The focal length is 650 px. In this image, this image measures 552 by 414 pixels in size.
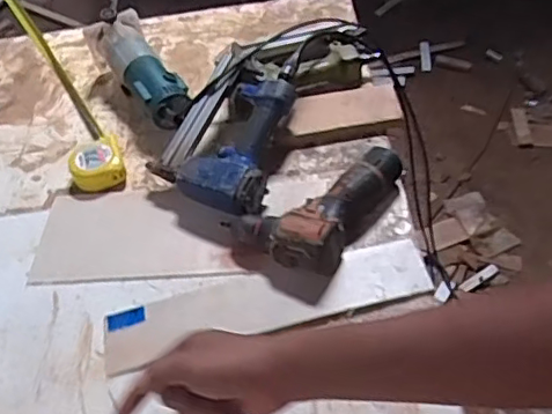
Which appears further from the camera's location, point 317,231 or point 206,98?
point 206,98

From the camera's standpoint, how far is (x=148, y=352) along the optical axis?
0.719 meters

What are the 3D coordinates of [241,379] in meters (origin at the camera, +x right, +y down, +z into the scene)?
(-0.027, 0.133, 0.501)

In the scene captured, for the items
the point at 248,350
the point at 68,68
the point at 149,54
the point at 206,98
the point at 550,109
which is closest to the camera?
the point at 248,350

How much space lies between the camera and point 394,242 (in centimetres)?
78.2

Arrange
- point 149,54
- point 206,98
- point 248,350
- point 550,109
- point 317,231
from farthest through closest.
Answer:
point 550,109
point 149,54
point 206,98
point 317,231
point 248,350

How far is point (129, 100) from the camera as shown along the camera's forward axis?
1017mm

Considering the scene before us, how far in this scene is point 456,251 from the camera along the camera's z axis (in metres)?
1.667

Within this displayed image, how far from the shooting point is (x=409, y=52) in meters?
2.196

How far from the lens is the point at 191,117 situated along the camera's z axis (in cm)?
89.3

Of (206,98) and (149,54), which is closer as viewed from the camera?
(206,98)

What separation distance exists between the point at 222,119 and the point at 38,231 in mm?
302

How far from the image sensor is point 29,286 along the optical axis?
814 millimetres

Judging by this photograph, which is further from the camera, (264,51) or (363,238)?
(264,51)

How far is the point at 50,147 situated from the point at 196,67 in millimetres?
262

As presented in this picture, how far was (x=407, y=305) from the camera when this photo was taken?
2.370 ft

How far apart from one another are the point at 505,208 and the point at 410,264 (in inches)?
44.16

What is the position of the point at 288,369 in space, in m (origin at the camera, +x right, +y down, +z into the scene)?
(0.010, 0.125, 0.499)

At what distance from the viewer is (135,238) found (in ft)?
2.743

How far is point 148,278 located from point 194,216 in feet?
0.318

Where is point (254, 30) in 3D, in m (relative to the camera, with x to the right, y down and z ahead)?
(-0.037, -0.298, 1.095)

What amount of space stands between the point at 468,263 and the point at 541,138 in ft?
1.806

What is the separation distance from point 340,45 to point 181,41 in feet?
0.968
